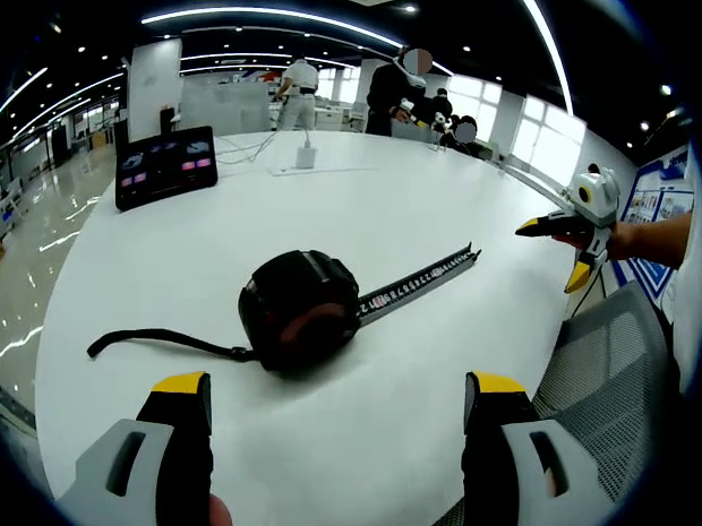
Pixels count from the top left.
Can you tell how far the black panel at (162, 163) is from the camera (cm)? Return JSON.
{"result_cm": 33.9}
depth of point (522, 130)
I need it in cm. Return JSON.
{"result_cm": 351.7}
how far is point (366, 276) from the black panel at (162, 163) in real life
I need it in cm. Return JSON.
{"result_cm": 45.6}
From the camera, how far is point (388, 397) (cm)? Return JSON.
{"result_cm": 16.9}
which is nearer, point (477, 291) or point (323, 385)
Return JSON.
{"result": "point (323, 385)"}
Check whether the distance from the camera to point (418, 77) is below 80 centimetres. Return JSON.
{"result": false}
